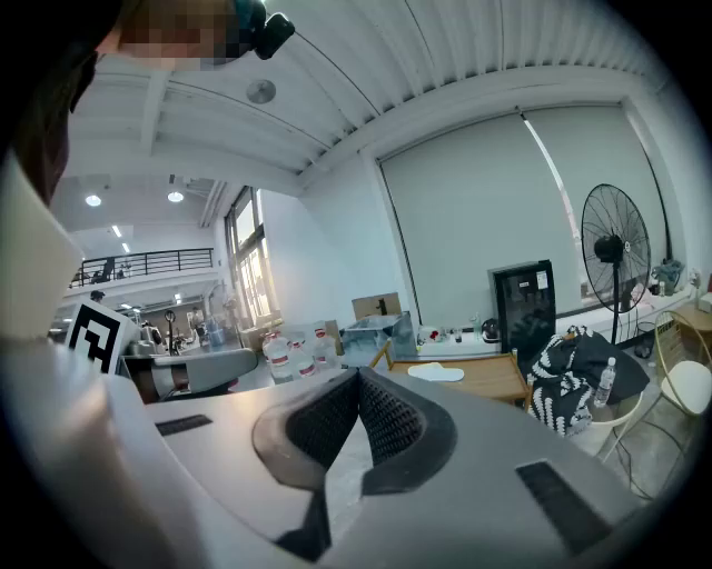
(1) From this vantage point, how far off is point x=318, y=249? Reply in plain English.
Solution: The scene depth at point x=318, y=249 is 2.27 m.
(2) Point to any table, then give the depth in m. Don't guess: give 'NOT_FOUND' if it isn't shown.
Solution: x=490, y=379, 0.56 m
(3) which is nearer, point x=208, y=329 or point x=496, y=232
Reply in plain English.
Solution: Of the two, point x=208, y=329 and point x=496, y=232, the one nearest the camera is point x=496, y=232.
